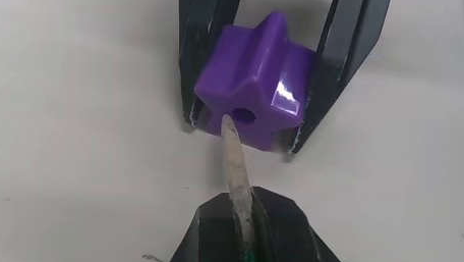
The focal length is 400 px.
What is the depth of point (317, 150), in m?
0.14
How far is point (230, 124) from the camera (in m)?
0.12
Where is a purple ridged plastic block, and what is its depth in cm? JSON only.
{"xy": [253, 94], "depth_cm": 11.6}
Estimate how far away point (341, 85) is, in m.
0.12
